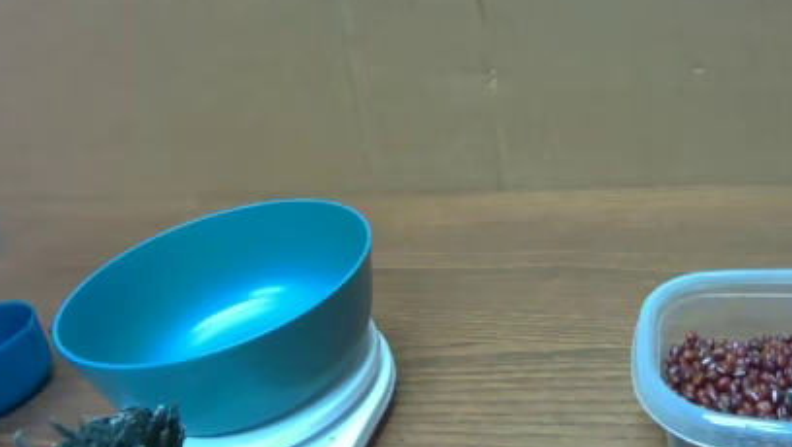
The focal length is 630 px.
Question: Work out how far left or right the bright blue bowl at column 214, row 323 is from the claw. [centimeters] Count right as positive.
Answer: -18.1

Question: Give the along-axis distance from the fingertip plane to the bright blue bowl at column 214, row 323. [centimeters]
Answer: 26.6

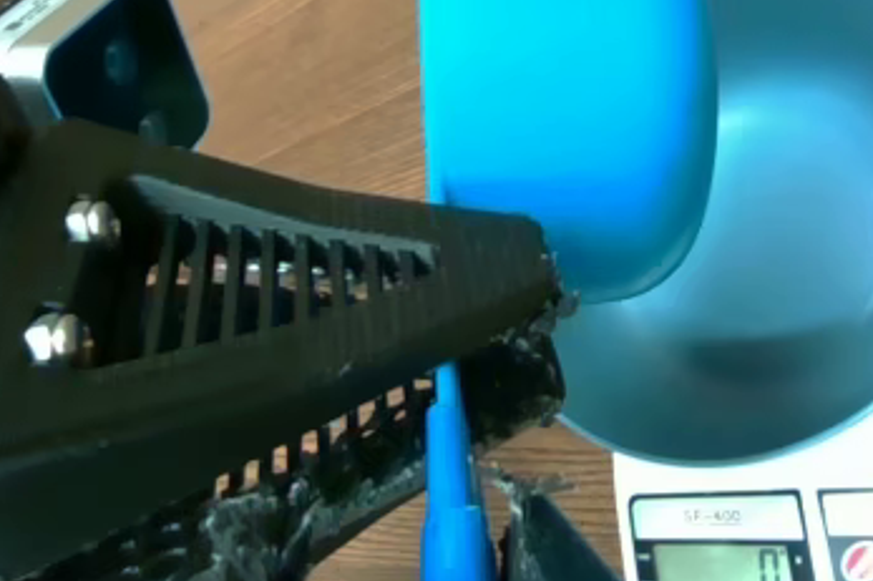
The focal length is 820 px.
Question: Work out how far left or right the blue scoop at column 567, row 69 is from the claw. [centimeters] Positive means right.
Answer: +2.2

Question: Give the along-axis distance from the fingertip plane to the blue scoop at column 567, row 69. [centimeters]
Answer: 4.7

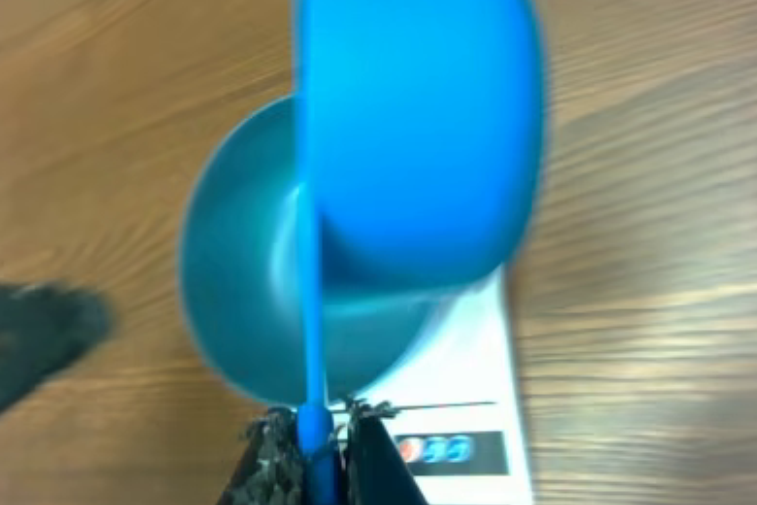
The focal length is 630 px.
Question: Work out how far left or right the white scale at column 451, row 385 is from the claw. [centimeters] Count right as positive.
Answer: +6.1

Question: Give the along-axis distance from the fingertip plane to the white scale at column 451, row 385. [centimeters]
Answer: 21.2

